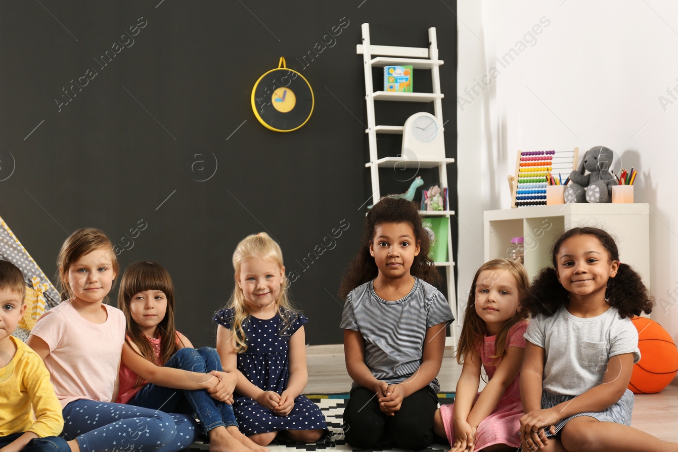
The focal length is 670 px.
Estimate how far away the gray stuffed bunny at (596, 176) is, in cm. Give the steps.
Endpoints: (594, 146), (594, 202)
Real span ≈ 21.7 cm
Span in the image = 202 − 146 = 56 px
Distance from the camera = focal length × real span / span in the image = 670 × 21.7 / 56 = 259.6 cm
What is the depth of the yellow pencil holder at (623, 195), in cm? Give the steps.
Endpoints: (611, 194), (634, 194)
Real span ≈ 8.4 cm
Span in the image = 634 − 611 = 23 px
Distance from the camera = focal length × real span / span in the image = 670 × 8.4 / 23 = 244.7 cm
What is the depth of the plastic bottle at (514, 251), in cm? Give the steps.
Endpoints: (520, 236), (520, 263)
Real span ≈ 12.0 cm
Span in the image = 263 − 236 = 27 px
Distance from the camera = focal length × real span / span in the image = 670 × 12.0 / 27 = 297.8 cm
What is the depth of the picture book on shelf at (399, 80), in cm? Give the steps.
Endpoints: (383, 78), (412, 78)
Real span ≈ 14.6 cm
Span in the image = 412 − 383 = 29 px
Distance from the camera = focal length × real span / span in the image = 670 × 14.6 / 29 = 337.3 cm
